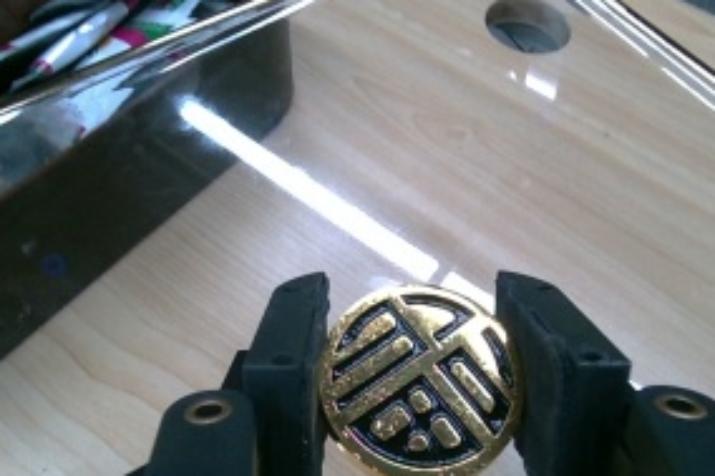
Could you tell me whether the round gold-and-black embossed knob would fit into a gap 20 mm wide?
no
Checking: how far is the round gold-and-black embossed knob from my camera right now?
87 mm or so.
